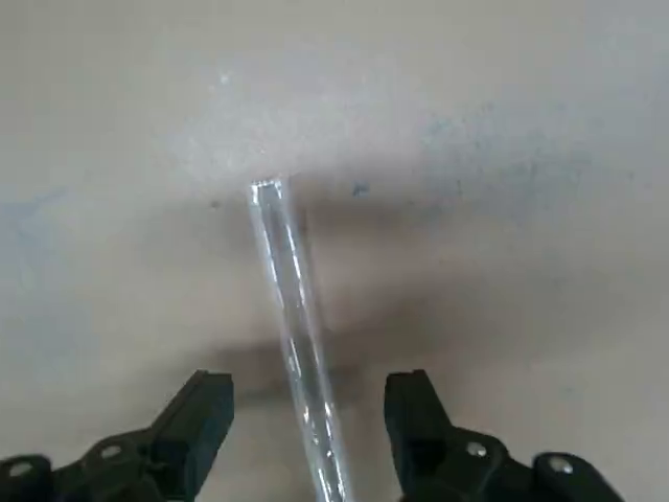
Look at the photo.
Using depth, how far is the spot at pixel column 527, row 107 from the spot at pixel column 593, row 97? Roughly is fine. Answer: 28 mm.
Using depth, how far is the spot at pixel column 554, row 377 from the spot at pixel column 286, row 323? Roughly is fine. Answer: 128 mm.
Using depth, how far is the spot at pixel column 124, row 369 from the spot at pixel column 14, row 314? Roughly is fine. Answer: 54 mm.
